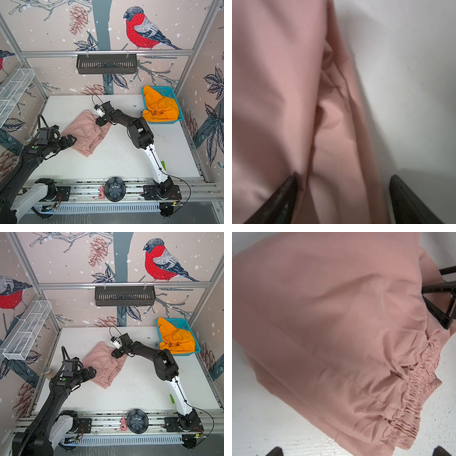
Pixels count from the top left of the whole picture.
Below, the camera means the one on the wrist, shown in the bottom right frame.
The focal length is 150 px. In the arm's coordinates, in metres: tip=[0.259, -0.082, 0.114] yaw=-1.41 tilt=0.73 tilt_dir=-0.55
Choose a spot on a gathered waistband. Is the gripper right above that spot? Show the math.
Gathered waistband: at (418, 398)
Going straight down, the gripper lands at: (312, 419)
Gap right in the picture ≈ 0.159 m
Gap up in the picture ≈ 0.014 m
Picture right, in the arm's axes = (cos(yaw), sin(yaw)) = (cos(-1.41), sin(-1.41)) = (0.160, -0.987)
Picture up, in the arm's axes = (-sin(yaw), cos(yaw)) = (0.987, 0.160)
Move = gap right × picture right + gap up × picture up = 0.159 × (0.160, -0.987) + 0.014 × (0.987, 0.160) = (0.039, -0.155) m
Goal = tip + move = (0.259, -0.082) + (0.039, -0.155) = (0.298, -0.237) m
Distance to move = √(0.039² + (-0.155)²) = 0.160 m
Lined up (within 0.02 m)? 0.160 ≥ 0.02, so no
